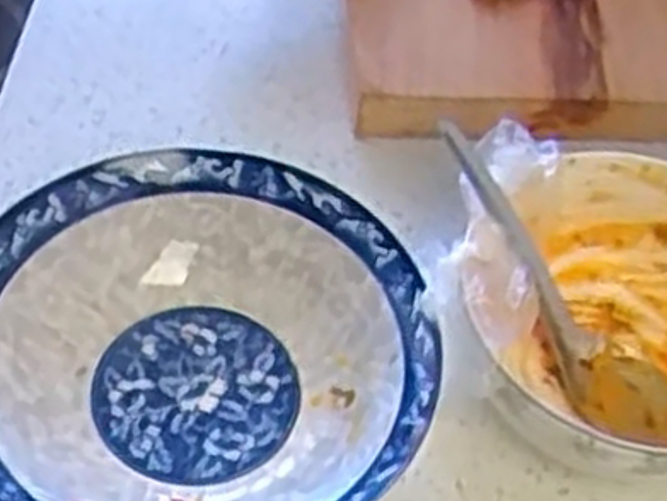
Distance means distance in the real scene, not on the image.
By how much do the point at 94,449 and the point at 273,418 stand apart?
0.252 ft

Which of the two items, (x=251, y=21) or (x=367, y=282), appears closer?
(x=367, y=282)

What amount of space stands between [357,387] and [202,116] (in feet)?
0.653

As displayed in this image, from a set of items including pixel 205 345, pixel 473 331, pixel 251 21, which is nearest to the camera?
pixel 473 331

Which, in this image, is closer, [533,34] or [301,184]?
[301,184]

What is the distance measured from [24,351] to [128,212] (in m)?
0.080

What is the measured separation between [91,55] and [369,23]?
0.507 feet

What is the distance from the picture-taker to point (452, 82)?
0.647m

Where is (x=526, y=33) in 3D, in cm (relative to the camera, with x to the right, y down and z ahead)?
(10.6, -12.0, 67.5)

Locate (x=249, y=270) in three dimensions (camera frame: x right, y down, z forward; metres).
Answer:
(-0.039, 0.009, 0.569)

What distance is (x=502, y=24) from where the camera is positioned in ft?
2.224

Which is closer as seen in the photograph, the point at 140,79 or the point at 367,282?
the point at 367,282

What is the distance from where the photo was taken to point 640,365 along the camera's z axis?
0.565 meters

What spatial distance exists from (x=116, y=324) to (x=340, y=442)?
120 mm

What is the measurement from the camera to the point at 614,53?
2.277ft

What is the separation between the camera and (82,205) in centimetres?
55.1

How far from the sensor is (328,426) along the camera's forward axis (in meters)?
0.524

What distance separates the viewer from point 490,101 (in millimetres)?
643

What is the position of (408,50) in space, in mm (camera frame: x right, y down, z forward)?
(41, -109, 664)

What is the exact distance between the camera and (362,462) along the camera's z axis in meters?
0.492

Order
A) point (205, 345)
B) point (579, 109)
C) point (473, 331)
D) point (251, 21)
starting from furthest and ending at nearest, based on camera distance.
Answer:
point (251, 21), point (579, 109), point (205, 345), point (473, 331)

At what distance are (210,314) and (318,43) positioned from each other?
20.2 cm

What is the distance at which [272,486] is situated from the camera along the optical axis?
0.506m
